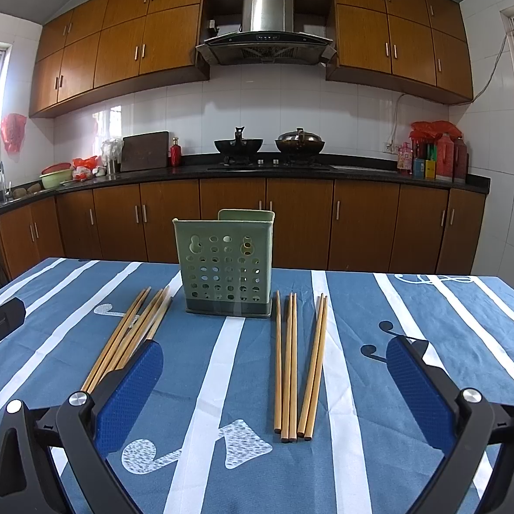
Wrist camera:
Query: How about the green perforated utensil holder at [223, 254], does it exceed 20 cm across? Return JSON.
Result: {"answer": false}
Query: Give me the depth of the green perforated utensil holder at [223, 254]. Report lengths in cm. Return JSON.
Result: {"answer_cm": 34.6}
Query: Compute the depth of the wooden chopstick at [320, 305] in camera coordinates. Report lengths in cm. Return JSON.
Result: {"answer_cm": 40.8}
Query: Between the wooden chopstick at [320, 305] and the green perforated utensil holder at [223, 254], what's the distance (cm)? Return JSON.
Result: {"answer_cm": 16.9}
